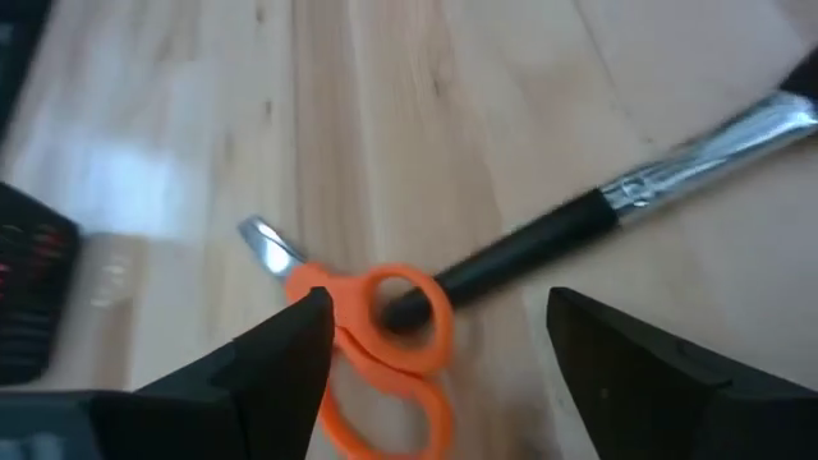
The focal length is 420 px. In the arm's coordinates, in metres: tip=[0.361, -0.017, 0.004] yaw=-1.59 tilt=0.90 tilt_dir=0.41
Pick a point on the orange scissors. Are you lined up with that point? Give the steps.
Orange scissors: pixel (377, 339)
Where the gripper would land if it went straight down: (466, 316)
Offset right in the image ≈ -0.025 m
Offset up in the image ≈ -0.005 m
Image right, in the arm's axes = (cos(yaw), sin(yaw)) = (cos(-1.59), sin(-1.59)) = (-0.019, -1.000)
Image up, in the arm's axes = (-sin(yaw), cos(yaw)) = (1.000, -0.019)
Move = offset right × image right + offset up × image up = -0.025 × (-0.019, -1.000) + (-0.005) × (1.000, -0.019) = (-0.005, 0.025) m
Target = tip + move = (0.361, -0.017) + (-0.005, 0.025) = (0.356, 0.008) m
Length of the move = √((-0.005)² + 0.025²) = 0.025 m
Lined up (within 0.02 m)? 0.025 ≥ 0.02, so no
